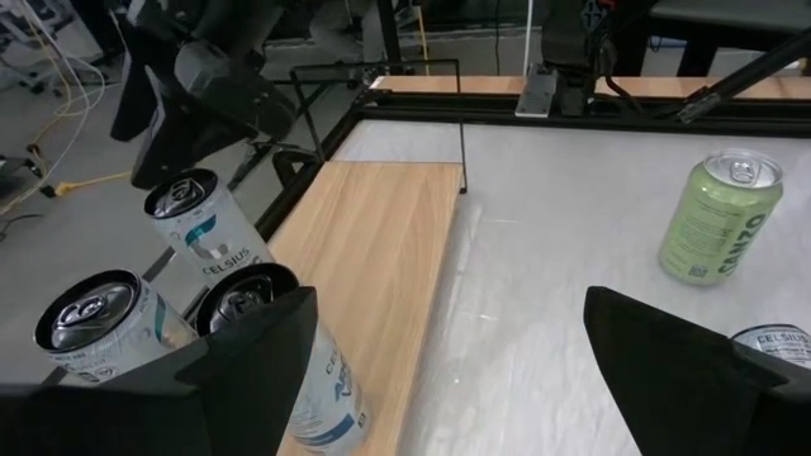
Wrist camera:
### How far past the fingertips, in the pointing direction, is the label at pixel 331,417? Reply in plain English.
Roughly 10.2 cm ahead of the tips.

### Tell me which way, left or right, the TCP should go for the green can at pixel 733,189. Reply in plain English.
Right, judging by the image.

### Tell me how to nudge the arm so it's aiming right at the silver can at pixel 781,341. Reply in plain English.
Just 26.1 cm to the right and 12.1 cm down.

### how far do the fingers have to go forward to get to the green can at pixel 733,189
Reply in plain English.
About 22.2 cm, forward only.

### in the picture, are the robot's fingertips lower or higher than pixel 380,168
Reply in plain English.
In the picture, the robot's fingertips appear lower than pixel 380,168.

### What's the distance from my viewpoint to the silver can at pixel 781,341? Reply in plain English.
About 29.6 cm from the camera.

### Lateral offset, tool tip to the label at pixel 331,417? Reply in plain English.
Best guess: 5.9 cm to the left.

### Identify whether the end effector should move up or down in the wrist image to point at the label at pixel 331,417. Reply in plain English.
It's down.

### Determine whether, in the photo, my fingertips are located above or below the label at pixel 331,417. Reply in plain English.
In the photo, the fingertips are above the label at pixel 331,417.

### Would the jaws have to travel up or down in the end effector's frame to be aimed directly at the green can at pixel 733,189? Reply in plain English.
In the end effector's frame, the vertical direction toward the green can at pixel 733,189 is down.

